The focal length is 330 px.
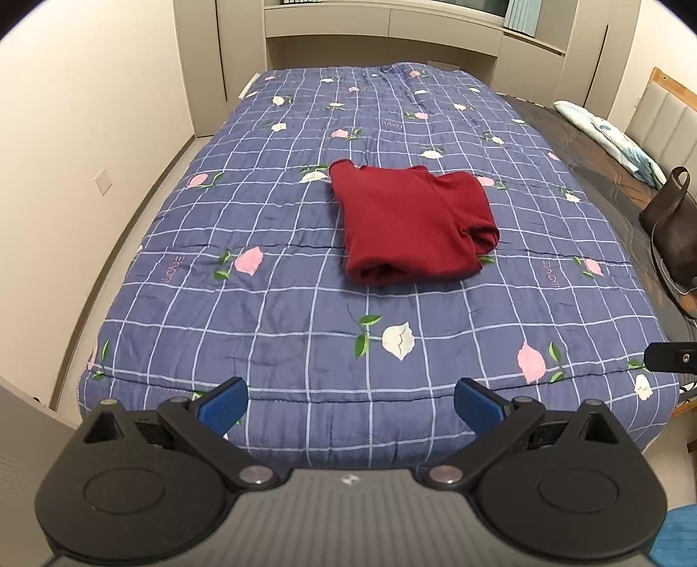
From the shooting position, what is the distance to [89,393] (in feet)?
1.057

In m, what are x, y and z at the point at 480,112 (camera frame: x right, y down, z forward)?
(0.419, -0.620, 0.858)

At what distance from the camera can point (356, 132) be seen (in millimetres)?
710

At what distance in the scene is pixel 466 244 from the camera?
0.420 m

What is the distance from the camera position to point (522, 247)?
48.4 cm

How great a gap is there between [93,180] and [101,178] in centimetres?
6.0

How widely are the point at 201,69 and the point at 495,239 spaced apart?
6.493 feet

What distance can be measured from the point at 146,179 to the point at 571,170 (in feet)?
6.028

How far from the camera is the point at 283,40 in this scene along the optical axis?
60.10 inches

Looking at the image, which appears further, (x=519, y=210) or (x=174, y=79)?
(x=174, y=79)

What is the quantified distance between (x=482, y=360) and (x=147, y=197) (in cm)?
168.3

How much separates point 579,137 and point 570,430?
1513 millimetres

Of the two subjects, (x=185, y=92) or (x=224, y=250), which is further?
(x=185, y=92)

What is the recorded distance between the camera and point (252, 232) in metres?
0.487

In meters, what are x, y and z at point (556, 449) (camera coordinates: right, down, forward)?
(0.050, 0.035, 0.061)

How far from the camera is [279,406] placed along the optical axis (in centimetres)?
33.0

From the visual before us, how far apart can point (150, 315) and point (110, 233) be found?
110.7cm

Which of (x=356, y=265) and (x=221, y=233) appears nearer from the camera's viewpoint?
(x=356, y=265)

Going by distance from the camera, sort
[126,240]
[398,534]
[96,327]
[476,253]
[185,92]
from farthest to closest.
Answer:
[185,92] > [126,240] > [96,327] > [476,253] > [398,534]

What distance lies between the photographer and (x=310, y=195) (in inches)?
21.33

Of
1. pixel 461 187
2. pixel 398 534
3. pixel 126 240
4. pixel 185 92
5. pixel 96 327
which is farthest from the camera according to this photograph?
pixel 185 92

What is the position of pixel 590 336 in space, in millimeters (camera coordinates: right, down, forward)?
(353, 49, 380)

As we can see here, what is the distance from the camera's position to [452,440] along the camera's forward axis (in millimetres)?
314
